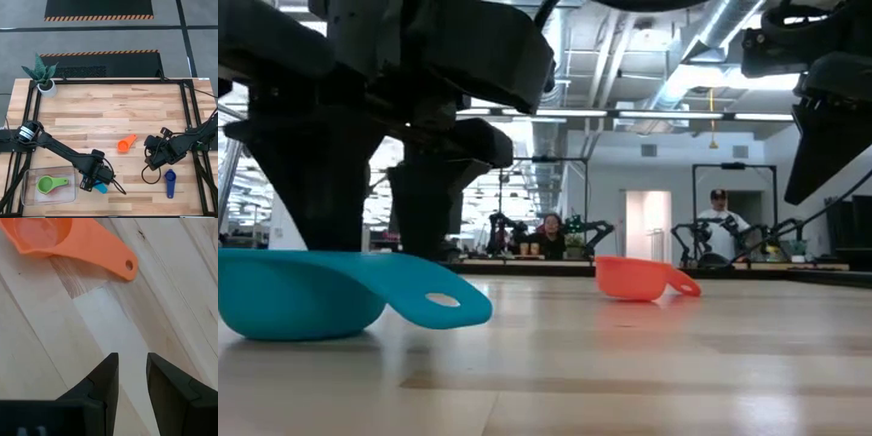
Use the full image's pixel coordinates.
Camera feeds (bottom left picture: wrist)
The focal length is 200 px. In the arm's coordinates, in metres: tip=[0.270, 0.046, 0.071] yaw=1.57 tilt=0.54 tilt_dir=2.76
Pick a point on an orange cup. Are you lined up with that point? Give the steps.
Orange cup: at (64, 239)
Going straight down, the gripper lands at: (108, 358)
Gap right in the image ≈ -0.043 m
Gap up in the image ≈ 0.099 m
Image right, in the arm's axes = (cos(yaw), sin(yaw)) = (cos(1.57), sin(1.57)) = (0.001, 1.000)
Image up, in the arm's axes = (-sin(yaw), cos(yaw)) = (-1.000, 0.001)
Move = gap right * image right + gap up * image up = -0.043 * (0.001, 1.000) + 0.099 * (-1.000, 0.001) = (-0.099, -0.043) m
New position = tip + move = (0.270, 0.046) + (-0.099, -0.043) = (0.171, 0.003) m
Distance to move = sqrt((-0.099)^2 + (-0.043)^2) = 0.108 m
Lined up (within 0.02 m)? 0.108 >= 0.02, so no
